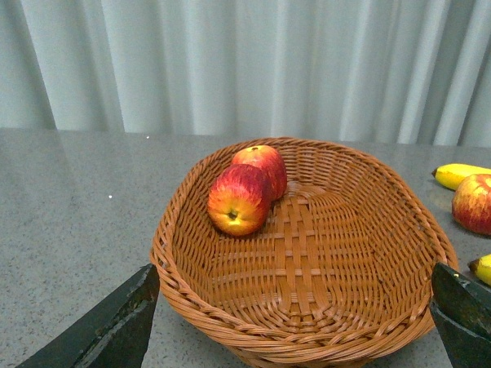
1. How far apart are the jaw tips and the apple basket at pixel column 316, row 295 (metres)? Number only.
0.189
